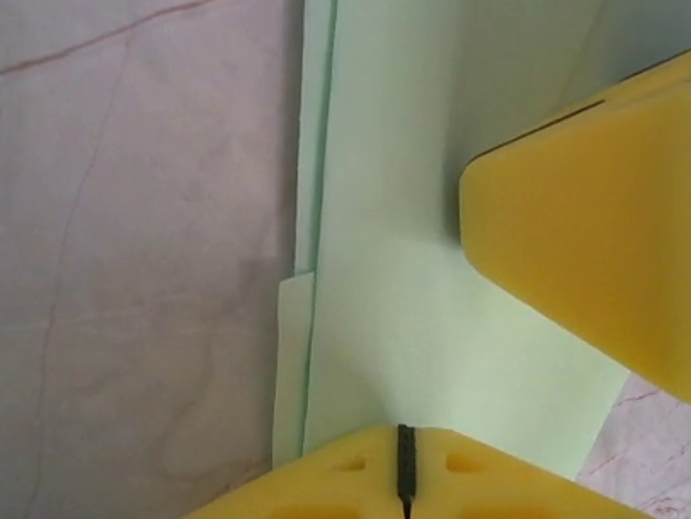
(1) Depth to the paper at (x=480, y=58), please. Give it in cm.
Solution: 9.4 cm
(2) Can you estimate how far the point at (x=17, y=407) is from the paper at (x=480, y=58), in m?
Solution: 0.072 m
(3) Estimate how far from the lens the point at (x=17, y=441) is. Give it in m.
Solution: 0.069 m
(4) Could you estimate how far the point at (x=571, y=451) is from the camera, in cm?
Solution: 12.3 cm
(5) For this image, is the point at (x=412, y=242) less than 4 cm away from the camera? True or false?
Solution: false
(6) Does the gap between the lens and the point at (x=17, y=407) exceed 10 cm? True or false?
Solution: false
